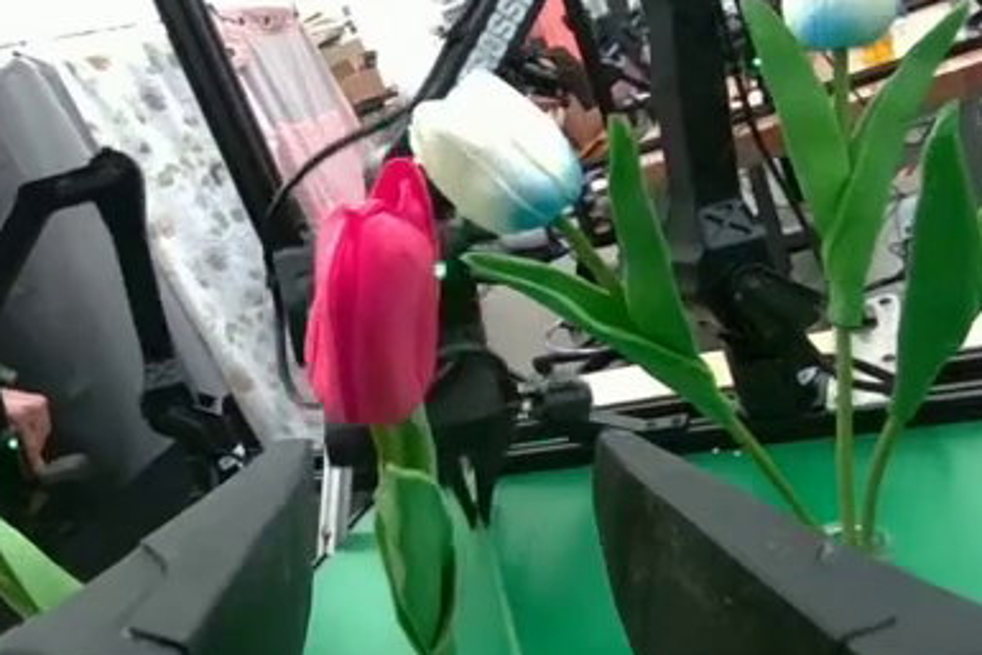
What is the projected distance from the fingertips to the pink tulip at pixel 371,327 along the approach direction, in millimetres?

Around 62 millimetres forward.

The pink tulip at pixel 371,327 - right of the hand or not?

No.

